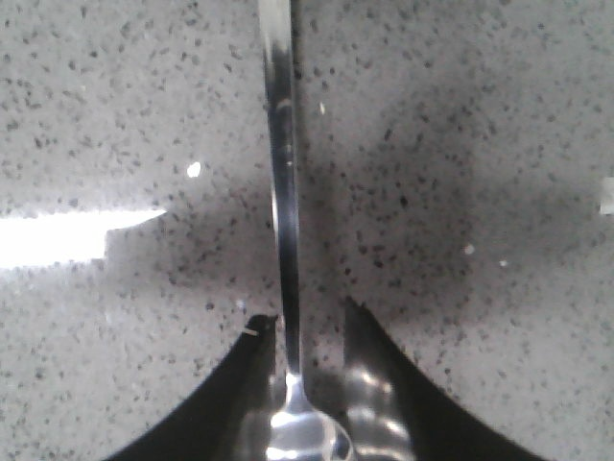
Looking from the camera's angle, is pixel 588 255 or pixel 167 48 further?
pixel 588 255

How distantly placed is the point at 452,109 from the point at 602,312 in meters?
0.089

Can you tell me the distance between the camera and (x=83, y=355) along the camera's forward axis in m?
0.144

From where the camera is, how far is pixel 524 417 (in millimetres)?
168

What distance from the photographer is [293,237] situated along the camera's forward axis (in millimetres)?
143

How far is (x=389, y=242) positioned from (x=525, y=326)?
57 millimetres

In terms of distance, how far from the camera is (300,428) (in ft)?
0.520

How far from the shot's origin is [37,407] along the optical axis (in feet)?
0.481

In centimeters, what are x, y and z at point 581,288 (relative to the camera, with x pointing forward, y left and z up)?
(15.9, -9.3, -2.3)

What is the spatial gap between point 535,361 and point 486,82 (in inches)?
3.77

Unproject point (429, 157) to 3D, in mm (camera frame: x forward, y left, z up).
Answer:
(143, -38, 19)

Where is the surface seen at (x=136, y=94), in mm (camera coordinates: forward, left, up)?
(129, 46, 34)

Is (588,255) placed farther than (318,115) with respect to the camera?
Yes

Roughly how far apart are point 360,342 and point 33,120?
10.4 cm

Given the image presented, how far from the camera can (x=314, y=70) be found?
0.133m

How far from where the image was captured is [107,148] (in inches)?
5.18

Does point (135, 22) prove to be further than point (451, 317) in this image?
No

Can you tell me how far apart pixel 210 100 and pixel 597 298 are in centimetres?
14.1

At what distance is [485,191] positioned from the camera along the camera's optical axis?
0.147 m

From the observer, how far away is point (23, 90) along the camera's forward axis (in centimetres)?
12.6

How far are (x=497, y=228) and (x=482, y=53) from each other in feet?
0.175
